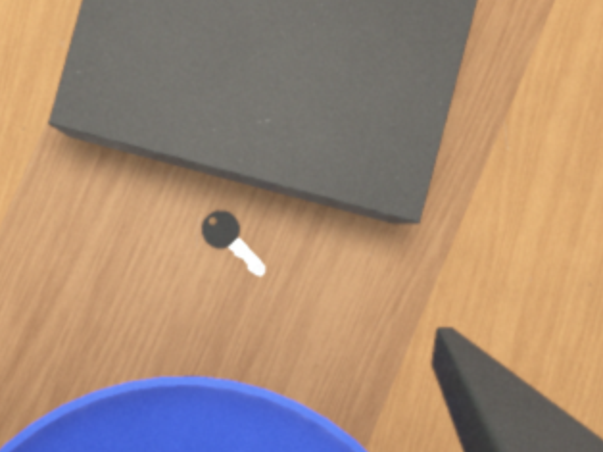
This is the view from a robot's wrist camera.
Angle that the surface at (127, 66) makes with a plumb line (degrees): 90
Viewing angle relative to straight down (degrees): 7
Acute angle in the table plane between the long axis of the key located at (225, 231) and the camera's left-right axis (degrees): 38
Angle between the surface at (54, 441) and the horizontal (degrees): 53
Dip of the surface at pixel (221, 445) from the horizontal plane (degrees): 36
